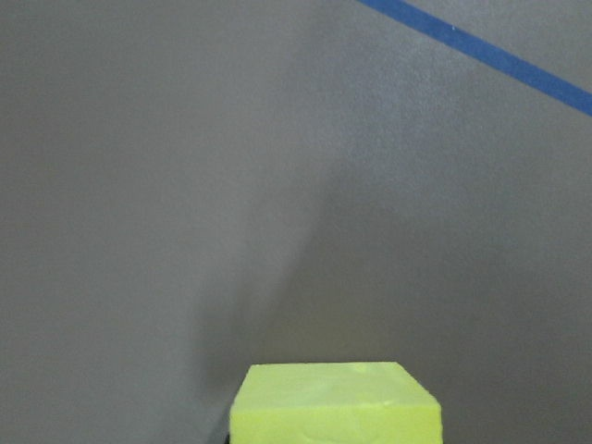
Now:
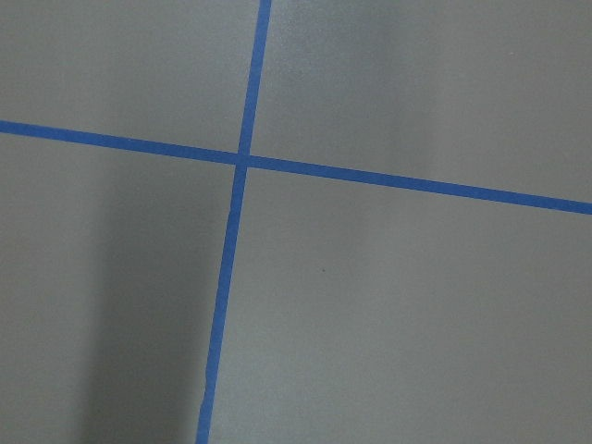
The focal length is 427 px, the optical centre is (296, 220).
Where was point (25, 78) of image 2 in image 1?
out of view
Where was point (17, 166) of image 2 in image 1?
[419, 92]
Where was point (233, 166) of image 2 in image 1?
out of view
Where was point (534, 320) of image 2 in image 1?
out of view
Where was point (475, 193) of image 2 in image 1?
out of view
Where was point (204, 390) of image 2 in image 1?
out of view
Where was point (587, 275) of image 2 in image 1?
out of view
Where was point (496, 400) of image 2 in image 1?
out of view
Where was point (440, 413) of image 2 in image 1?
out of view
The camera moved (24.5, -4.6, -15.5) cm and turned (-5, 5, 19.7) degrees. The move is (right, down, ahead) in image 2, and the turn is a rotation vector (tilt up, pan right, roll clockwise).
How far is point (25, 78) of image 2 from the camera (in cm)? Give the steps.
In image 1: out of view, so can't triangulate
Depth ≈ 35.5 cm
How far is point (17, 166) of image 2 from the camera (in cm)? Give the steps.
In image 1: (419, 92)
Lens distortion: small
Corrected for the turn = (419, 92) rotated by (5, -5, -19.7) degrees = (327, 25)
Shift in x = 327 - 17 = 310 px
Pixels from centre = 327 - 296 = 31 px
Depth = (focal length · move right - pixels from centre · move ahead) / shift = (427 · 24.5 - 31 · (-15.5)) / 310 = (10461.5 - (-480.5)) / 310 = 10942 / 310 = 35.3 cm
